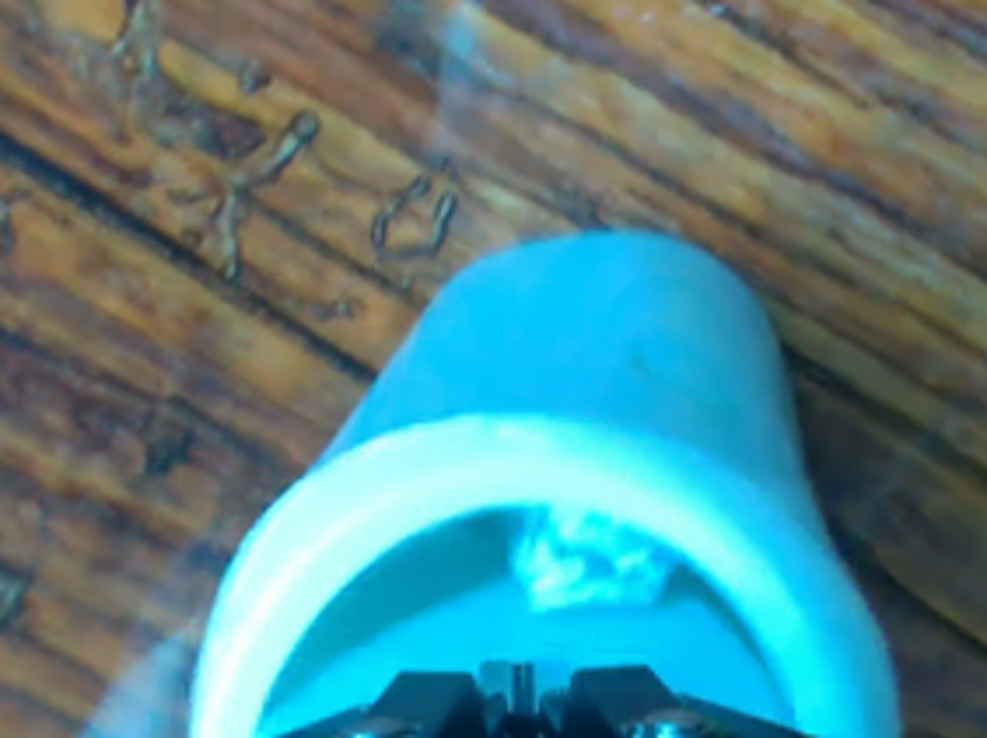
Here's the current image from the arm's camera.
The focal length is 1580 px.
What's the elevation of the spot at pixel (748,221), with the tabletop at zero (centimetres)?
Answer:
~0.0 cm
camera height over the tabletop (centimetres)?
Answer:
~38.4 cm
